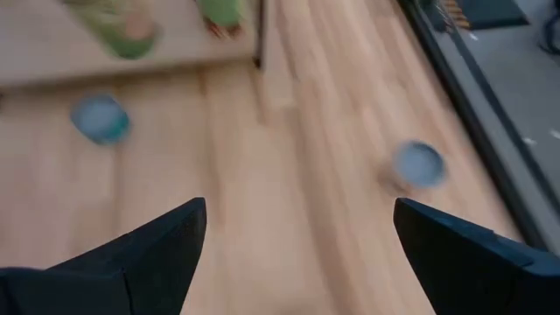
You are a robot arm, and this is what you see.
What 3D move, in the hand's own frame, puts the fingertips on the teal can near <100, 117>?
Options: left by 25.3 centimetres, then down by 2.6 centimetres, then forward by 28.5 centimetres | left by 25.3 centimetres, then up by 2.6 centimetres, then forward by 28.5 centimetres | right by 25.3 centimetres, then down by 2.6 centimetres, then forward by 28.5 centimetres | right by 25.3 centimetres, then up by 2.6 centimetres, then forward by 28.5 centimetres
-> left by 25.3 centimetres, then down by 2.6 centimetres, then forward by 28.5 centimetres
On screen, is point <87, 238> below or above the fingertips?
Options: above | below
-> below
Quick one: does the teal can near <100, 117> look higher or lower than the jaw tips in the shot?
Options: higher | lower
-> higher
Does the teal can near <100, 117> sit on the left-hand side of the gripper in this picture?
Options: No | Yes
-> Yes
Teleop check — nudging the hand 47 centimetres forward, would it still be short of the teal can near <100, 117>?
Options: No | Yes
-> No
